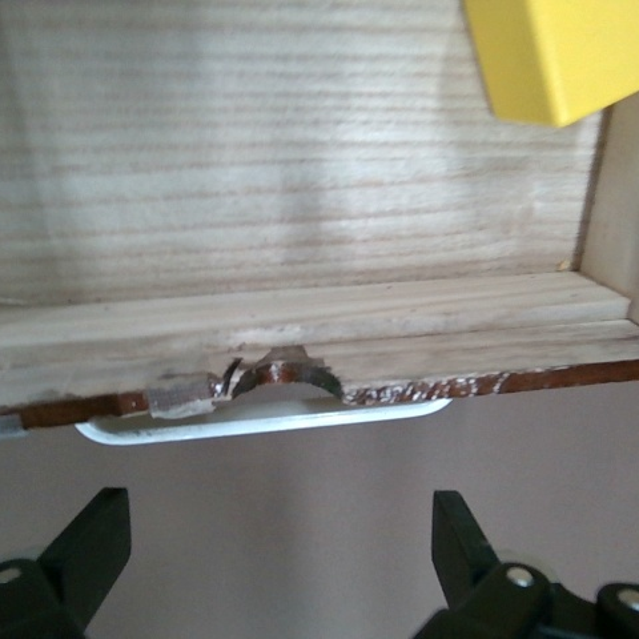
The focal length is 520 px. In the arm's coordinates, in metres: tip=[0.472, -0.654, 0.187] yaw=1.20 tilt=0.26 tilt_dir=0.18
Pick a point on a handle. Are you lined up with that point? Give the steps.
Handle: pixel (269, 422)
Going straight down, the gripper lands at: (269, 428)
Gap right in the image ≈ 0.000 m
Gap up in the image ≈ 0.003 m
Image right, in the arm's axes = (cos(yaw), sin(yaw)) = (cos(1.20), sin(1.20)) = (0.362, 0.932)
Image up, in the arm's axes = (-sin(yaw), cos(yaw)) = (-0.932, 0.362)
Move = gap right × image right + gap up × image up = 0.000 × (0.362, 0.932) + 0.003 × (-0.932, 0.362) = (-0.003, 0.001) m
New position = tip + move = (0.472, -0.654) + (-0.003, 0.001) = (0.469, -0.653) m
Length of the move = √((-0.003)² + 0.001²) = 0.003 m
Lined up (within 0.02 m)? 0.003 < 0.02, so yes
